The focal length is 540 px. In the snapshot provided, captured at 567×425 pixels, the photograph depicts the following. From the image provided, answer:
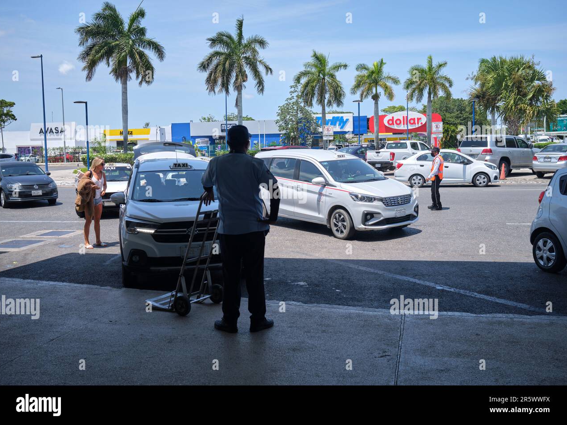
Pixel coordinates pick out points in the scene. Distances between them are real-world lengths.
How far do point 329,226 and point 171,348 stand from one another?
7.02m

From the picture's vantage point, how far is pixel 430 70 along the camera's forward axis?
4845 centimetres

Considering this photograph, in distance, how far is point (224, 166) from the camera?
202 inches

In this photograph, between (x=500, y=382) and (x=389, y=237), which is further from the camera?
(x=389, y=237)

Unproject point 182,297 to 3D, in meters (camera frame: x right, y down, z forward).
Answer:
(-1.10, 0.93, 5.94)

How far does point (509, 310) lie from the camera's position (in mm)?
6273

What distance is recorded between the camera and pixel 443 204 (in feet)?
54.0

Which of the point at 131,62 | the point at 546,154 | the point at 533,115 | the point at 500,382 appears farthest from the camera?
the point at 131,62

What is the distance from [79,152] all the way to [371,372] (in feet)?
266

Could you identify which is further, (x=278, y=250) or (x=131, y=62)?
(x=131, y=62)

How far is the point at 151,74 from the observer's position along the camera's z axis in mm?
40675

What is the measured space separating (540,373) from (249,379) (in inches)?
91.6

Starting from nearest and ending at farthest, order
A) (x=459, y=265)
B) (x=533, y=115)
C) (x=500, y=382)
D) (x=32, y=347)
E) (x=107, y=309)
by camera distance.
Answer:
(x=500, y=382) < (x=32, y=347) < (x=107, y=309) < (x=459, y=265) < (x=533, y=115)

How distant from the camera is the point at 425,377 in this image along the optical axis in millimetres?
4326

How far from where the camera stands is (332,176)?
1185cm

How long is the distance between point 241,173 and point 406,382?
7.66ft

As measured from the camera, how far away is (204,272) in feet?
20.7

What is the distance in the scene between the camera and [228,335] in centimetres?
532

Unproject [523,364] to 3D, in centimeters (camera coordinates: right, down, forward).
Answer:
(201, 127, 454)

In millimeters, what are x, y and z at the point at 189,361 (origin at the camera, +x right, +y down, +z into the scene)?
(-813, 1283, 4675)

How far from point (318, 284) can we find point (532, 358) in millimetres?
3429

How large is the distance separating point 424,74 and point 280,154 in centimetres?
3917

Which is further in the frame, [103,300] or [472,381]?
[103,300]
